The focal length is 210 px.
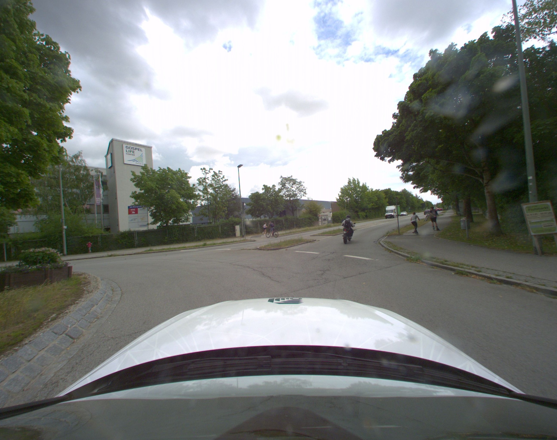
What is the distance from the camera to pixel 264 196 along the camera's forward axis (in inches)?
1262

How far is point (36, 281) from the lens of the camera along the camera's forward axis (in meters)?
5.46

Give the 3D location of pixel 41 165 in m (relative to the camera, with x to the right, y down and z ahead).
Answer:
(-6.78, -1.49, 5.85)

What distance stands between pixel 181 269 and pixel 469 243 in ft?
38.3

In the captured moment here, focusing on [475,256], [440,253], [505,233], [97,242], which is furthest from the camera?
[97,242]

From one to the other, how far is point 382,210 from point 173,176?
221 feet

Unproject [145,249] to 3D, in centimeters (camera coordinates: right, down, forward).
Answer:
(-1224, 272, 1860)

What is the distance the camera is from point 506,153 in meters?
13.3

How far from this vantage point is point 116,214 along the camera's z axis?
34.4 metres

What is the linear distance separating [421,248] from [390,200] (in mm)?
78434

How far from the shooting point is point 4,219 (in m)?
17.2

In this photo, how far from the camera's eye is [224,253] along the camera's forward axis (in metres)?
12.7

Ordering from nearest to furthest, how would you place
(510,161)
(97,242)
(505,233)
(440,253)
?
(440,253), (505,233), (510,161), (97,242)

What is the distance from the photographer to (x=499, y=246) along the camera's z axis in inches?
288

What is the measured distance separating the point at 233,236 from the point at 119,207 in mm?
21666

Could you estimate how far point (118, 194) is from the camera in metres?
34.2

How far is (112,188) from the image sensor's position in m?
35.0

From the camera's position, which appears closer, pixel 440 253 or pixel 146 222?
pixel 440 253

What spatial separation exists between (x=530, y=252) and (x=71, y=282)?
13.3m

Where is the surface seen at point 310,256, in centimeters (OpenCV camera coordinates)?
(124, 161, 910)

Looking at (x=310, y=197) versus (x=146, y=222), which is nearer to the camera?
(x=146, y=222)

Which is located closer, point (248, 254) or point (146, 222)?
point (248, 254)

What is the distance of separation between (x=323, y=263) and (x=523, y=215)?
591cm
